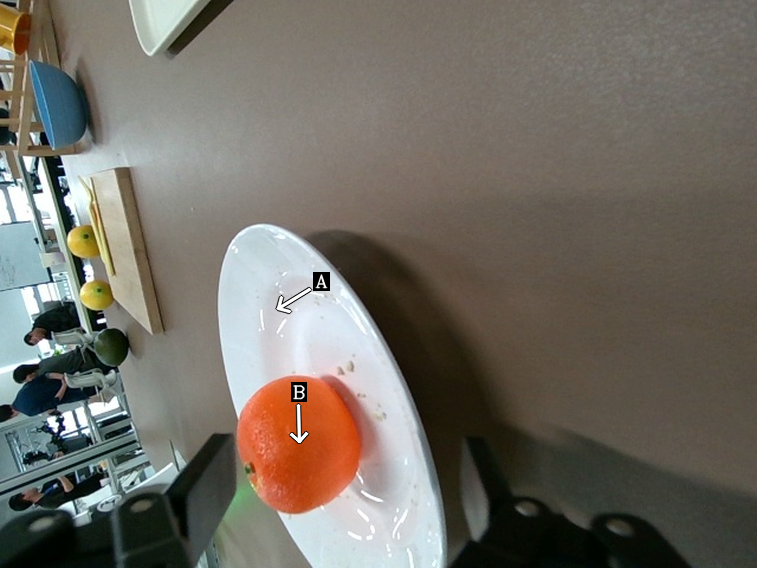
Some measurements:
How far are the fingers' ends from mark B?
3.2 inches from the fingertips.
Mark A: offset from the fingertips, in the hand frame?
The move is 2.1 inches to the left, 1.2 inches up and 5.2 inches forward.
